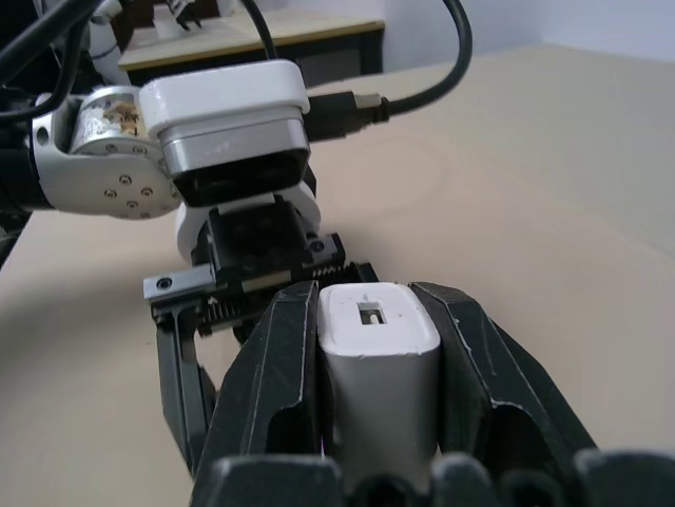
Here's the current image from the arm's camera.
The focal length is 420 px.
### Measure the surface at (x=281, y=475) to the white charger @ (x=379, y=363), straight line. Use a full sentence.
The white charger @ (x=379, y=363) lies at a distance from the surface at (x=281, y=475) of about 2.6 centimetres.

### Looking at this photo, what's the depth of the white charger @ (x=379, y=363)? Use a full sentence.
In this image, the depth of the white charger @ (x=379, y=363) is roughly 6.9 centimetres.

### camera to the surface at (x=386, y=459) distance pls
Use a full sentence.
The surface at (x=386, y=459) lies at roughly 7.3 centimetres from the camera.

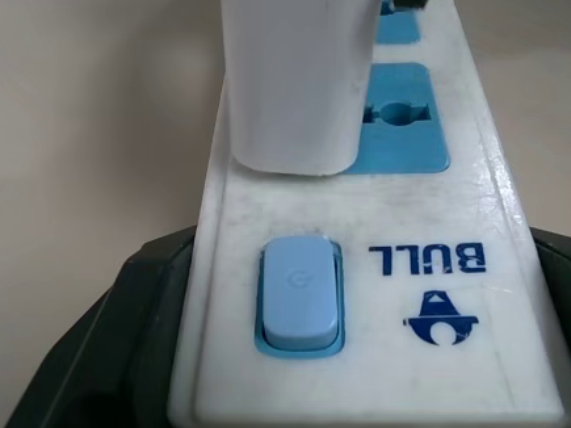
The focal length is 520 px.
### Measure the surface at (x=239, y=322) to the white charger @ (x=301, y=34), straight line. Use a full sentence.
The white charger @ (x=301, y=34) lies at a distance from the surface at (x=239, y=322) of about 4.2 centimetres.

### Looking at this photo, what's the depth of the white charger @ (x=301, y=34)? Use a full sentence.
In this image, the depth of the white charger @ (x=301, y=34) is roughly 7.0 centimetres.

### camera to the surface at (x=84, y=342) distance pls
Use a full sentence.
The surface at (x=84, y=342) lies at roughly 6.7 centimetres from the camera.

